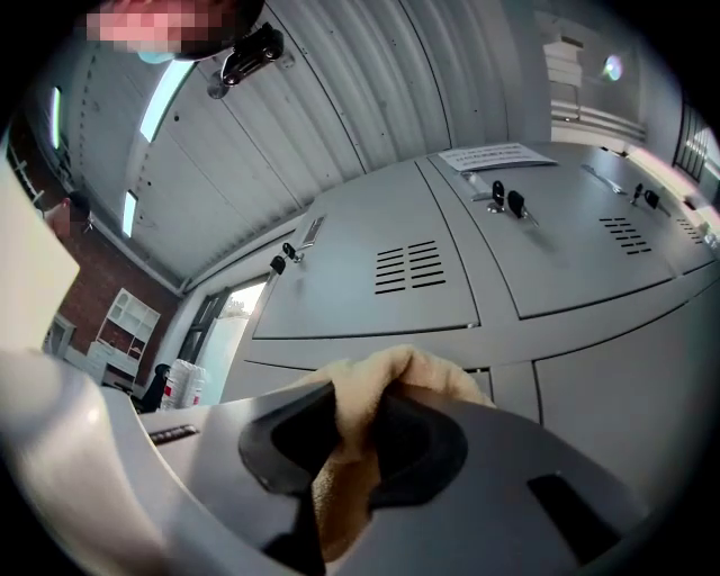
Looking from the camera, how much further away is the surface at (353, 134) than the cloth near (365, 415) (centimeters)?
93.5

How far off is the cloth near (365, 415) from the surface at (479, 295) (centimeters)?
11.8

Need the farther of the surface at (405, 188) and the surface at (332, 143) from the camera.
surface at (332, 143)

